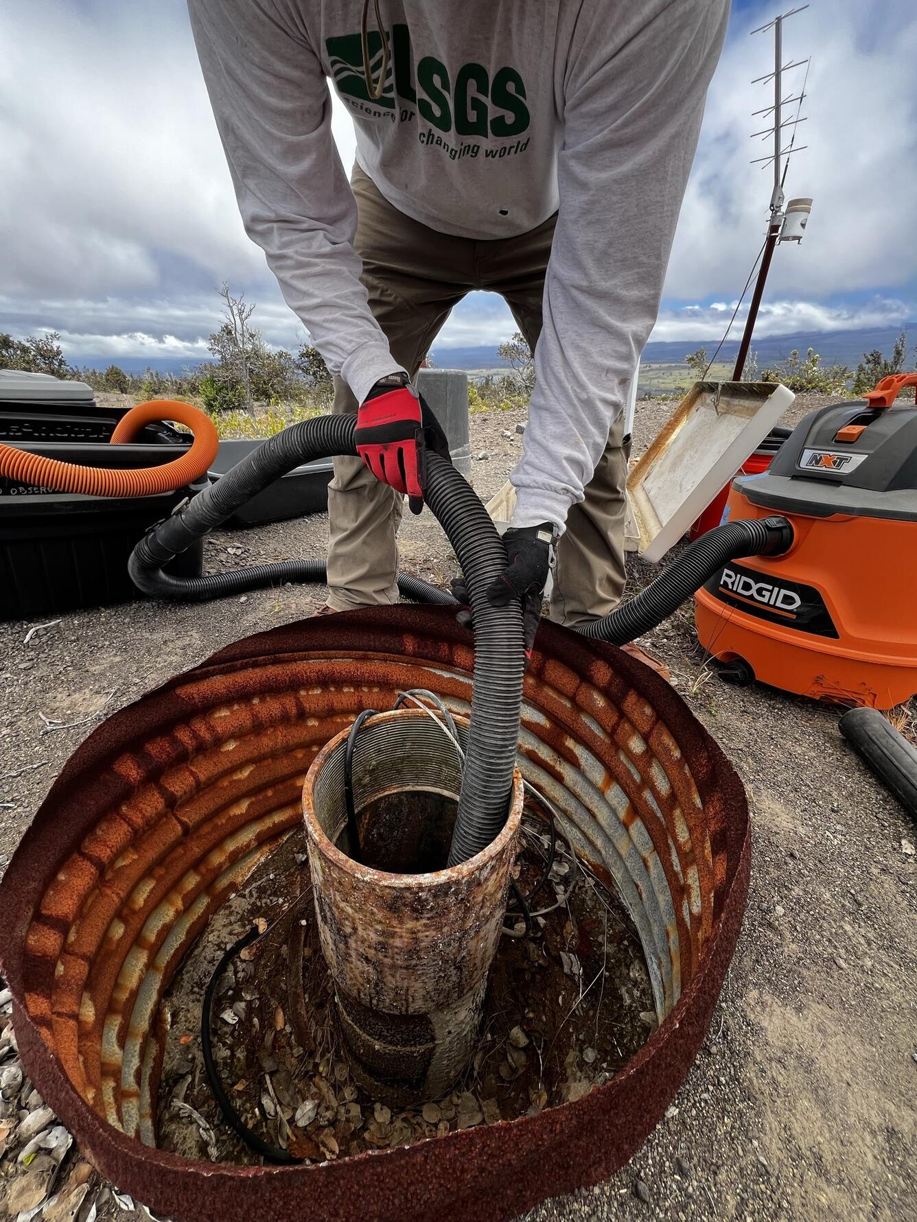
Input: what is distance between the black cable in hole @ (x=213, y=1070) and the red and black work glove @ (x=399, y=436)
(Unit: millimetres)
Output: Around 918 millimetres.
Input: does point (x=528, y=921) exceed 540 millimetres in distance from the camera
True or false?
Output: True
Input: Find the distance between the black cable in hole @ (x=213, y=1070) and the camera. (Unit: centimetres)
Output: Its depth is about 94 centimetres.
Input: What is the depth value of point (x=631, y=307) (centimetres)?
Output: About 88 centimetres.
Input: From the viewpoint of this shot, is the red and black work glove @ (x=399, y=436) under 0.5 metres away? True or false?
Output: False
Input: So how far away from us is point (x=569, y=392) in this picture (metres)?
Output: It's roughly 0.90 metres from the lens.
